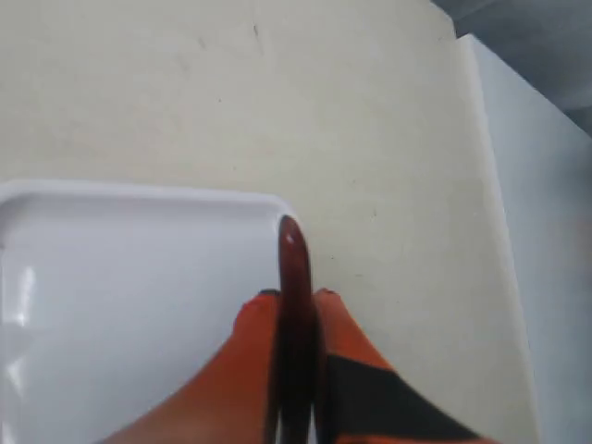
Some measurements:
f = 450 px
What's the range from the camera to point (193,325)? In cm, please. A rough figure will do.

approx. 24cm

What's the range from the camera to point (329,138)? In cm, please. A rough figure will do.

approx. 36cm

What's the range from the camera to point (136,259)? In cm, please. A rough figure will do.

approx. 22cm

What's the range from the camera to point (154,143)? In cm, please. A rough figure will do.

approx. 24cm

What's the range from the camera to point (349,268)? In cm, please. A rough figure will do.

approx. 35cm

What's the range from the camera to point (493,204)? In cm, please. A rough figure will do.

approx. 63cm

